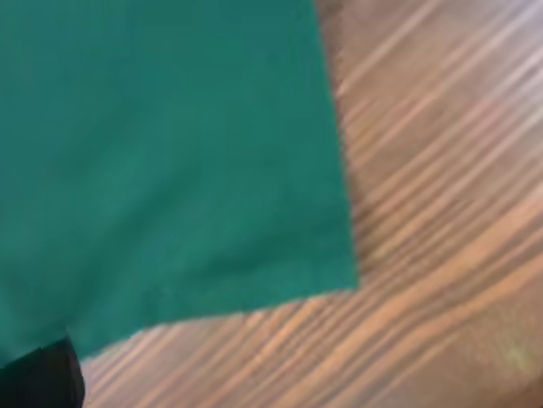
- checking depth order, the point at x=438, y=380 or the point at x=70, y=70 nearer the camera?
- The point at x=70, y=70
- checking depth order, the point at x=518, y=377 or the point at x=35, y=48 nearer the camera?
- The point at x=35, y=48
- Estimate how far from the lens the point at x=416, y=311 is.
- 27.3 cm
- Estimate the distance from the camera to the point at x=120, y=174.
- 25.1 cm
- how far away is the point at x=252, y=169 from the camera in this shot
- 24.7 cm
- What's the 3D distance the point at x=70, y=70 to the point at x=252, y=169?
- 9.0 cm
